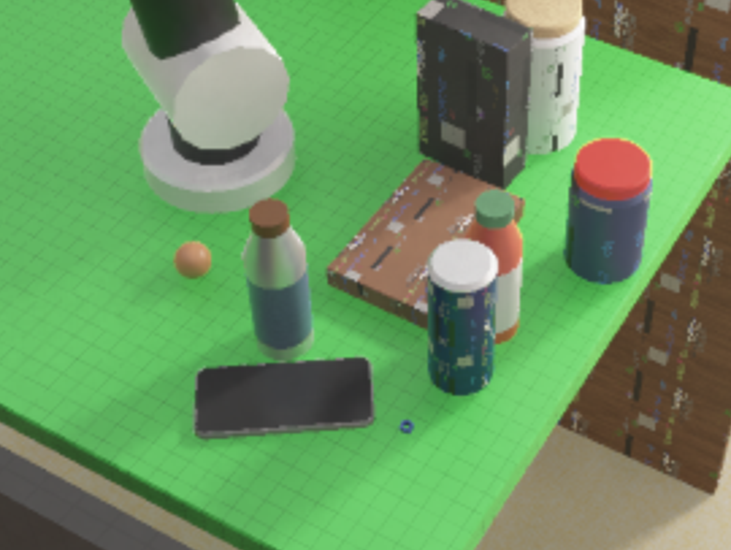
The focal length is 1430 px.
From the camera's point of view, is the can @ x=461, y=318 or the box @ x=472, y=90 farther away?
the box
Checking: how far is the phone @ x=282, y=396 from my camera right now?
114.6 cm
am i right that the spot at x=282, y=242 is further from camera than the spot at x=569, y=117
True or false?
false
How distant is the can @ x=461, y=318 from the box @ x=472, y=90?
25.6 cm
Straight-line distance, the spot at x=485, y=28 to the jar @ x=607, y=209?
19.1 cm
